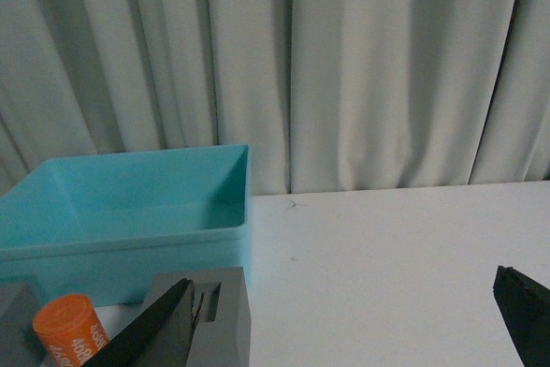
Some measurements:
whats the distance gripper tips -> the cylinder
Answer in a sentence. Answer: The gap is 320mm.
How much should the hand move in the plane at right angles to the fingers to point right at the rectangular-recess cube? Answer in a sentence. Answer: Move 77mm to the left and 183mm down.
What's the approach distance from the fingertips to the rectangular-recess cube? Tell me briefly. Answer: Roughly 136mm.
